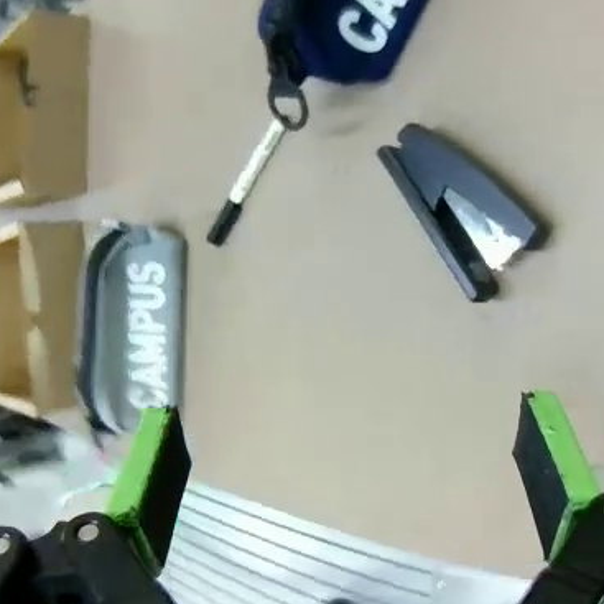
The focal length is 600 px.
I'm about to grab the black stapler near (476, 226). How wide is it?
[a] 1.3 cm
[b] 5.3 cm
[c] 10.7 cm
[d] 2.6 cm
[b]
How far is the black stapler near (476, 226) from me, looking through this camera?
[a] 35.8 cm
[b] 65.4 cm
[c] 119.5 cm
[a]
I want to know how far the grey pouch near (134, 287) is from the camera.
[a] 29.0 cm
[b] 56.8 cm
[b]
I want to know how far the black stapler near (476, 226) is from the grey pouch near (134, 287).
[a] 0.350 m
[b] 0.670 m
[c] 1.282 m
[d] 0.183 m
[a]
